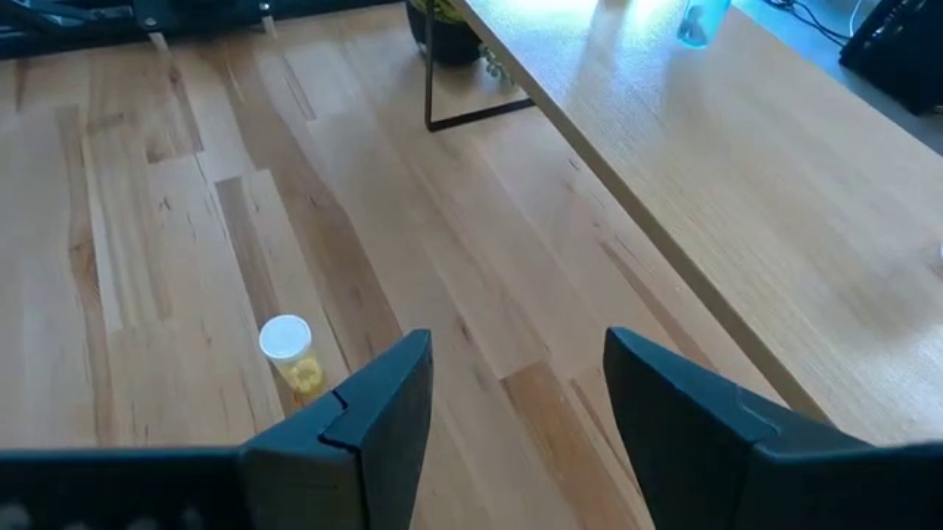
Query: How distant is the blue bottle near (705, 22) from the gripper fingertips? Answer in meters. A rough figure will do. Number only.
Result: 0.28
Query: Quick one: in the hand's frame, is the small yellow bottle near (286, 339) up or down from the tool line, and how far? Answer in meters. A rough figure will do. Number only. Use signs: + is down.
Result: 0.07
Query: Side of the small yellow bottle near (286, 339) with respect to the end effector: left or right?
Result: left
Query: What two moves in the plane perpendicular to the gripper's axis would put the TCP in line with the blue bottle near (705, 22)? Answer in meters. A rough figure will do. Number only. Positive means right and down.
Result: (0.13, -0.09)
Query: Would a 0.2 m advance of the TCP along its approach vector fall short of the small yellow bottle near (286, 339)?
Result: no
